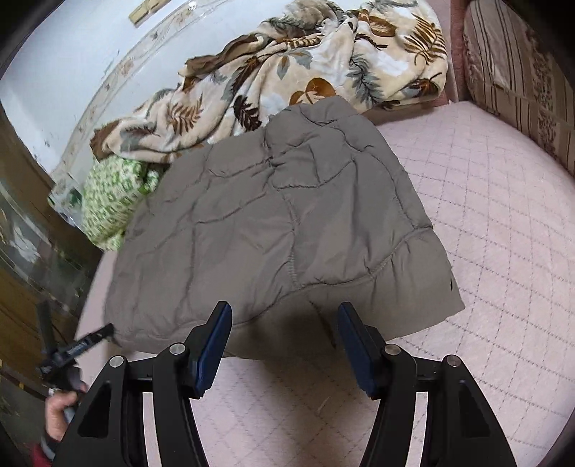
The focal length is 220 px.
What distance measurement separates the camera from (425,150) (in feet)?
0.910

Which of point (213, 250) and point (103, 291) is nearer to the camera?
point (213, 250)

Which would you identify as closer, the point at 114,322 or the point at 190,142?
the point at 114,322

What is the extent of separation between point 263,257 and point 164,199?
0.220m

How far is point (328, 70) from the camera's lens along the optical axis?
1.062ft

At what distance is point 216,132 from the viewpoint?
0.438 m

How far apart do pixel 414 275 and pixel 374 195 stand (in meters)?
0.068

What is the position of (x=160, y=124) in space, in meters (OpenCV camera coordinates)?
(-0.316, -0.314, 0.437)

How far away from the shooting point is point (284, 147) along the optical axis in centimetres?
25.5

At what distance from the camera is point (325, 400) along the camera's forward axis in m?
0.160

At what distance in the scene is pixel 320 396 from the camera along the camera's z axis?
0.165 metres

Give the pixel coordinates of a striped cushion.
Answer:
(521, 72)

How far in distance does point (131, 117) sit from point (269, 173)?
65.2cm

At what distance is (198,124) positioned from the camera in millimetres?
439

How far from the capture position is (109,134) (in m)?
0.450

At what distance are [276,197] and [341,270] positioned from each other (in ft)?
0.290

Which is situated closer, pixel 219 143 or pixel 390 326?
pixel 390 326

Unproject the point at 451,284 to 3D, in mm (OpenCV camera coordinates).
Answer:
(124, 28, 127)

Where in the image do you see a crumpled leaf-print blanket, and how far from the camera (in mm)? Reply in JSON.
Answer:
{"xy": [306, 65], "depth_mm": 340}
